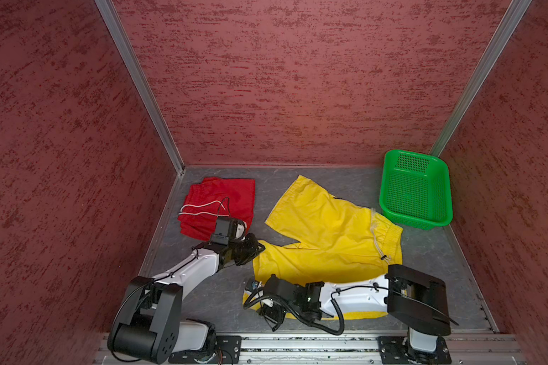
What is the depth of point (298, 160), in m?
1.249
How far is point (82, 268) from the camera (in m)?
0.688
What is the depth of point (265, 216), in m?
1.058
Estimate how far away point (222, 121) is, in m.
1.072
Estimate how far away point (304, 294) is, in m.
0.659
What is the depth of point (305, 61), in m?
0.881
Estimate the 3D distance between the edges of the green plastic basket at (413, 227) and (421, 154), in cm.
38.0
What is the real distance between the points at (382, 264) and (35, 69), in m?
1.091
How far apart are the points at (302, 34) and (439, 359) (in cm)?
105.8
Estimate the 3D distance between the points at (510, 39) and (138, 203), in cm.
135.6
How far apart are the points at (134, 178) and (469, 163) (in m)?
1.247
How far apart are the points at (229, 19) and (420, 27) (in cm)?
59.3
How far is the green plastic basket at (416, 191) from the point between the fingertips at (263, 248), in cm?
71.6
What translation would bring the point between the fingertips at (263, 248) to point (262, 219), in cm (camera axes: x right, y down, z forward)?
-1.6, -8.8, 12.8
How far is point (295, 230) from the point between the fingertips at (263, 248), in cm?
16.5
